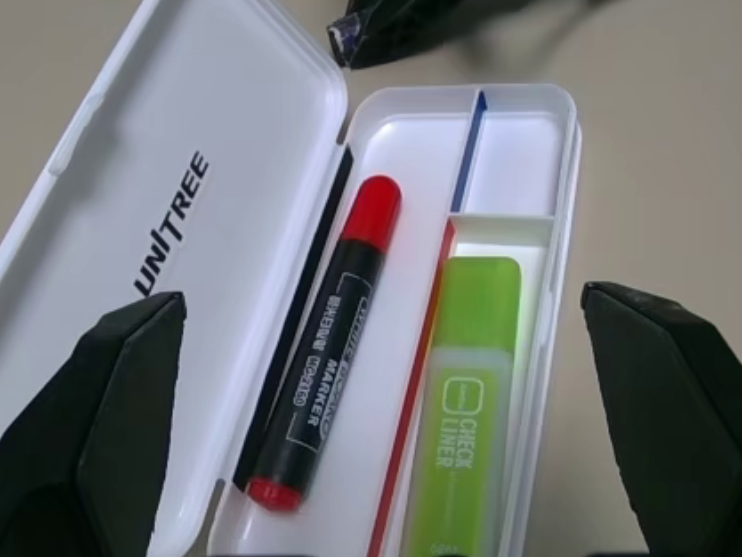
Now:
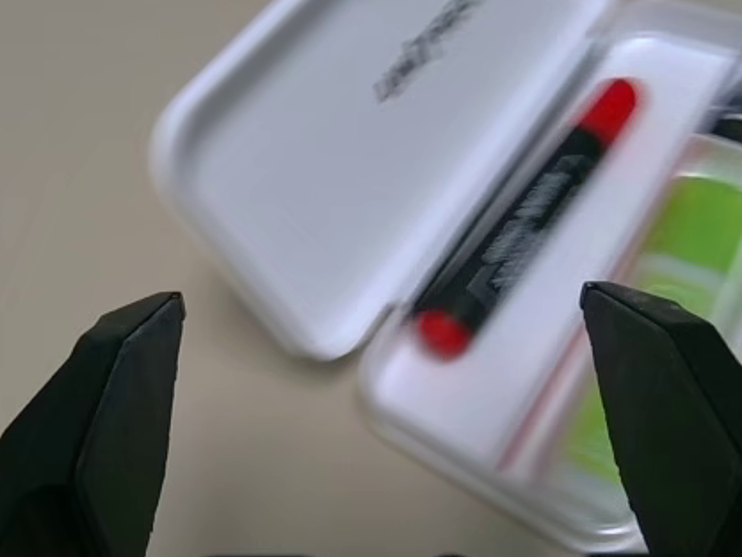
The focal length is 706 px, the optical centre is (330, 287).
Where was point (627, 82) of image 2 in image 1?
[384, 177]
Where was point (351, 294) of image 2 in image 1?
[177, 489]
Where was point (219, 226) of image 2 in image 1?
hidden
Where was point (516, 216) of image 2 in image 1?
[314, 349]
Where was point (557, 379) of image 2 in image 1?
[391, 499]
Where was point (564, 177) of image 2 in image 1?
[340, 300]
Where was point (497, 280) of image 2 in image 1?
[313, 419]
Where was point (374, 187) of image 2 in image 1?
hidden
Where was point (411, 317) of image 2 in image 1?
[243, 486]
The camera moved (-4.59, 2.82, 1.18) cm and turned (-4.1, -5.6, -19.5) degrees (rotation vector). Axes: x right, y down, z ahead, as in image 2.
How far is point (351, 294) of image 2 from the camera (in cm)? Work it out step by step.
In image 1: (177, 489)
Lens distortion: small
Without the rotation = (177, 489) rotated by (4.1, 5.6, 19.5) degrees = (201, 384)
Shift in x = 201 - 351 = -150 px
Pixels from centre = 201 - 330 = -129 px
Depth = (focal length × move right - pixels from centre × move ahead) / shift = (706 × (-4.59) - (-129) × 1.18) / (-150) = (-3240.54 - (-152.22)) / (-150) = -3088.32 / (-150) = 20.6 cm
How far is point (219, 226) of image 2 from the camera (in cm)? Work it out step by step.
In image 1: hidden, so can't triangulate
Depth by eye ≈ 17.2 cm
